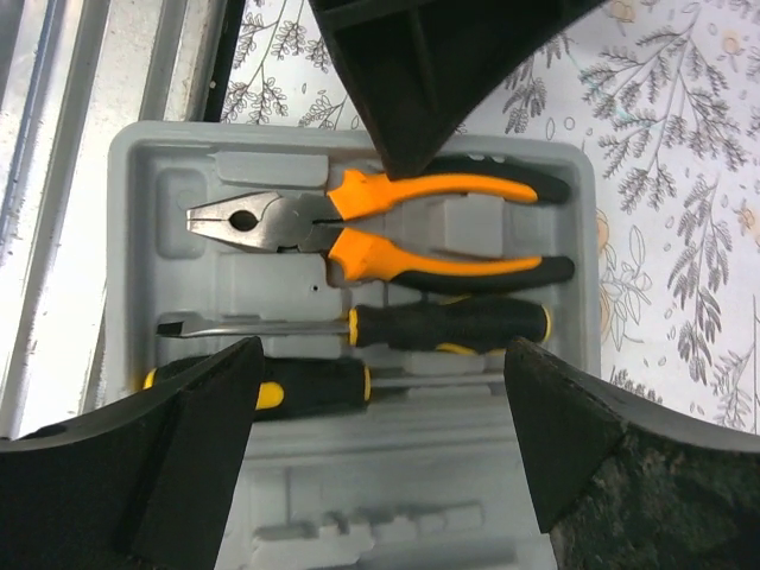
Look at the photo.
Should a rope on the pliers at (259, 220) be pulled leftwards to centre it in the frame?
No
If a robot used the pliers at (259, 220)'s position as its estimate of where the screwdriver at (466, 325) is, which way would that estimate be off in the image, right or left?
Left
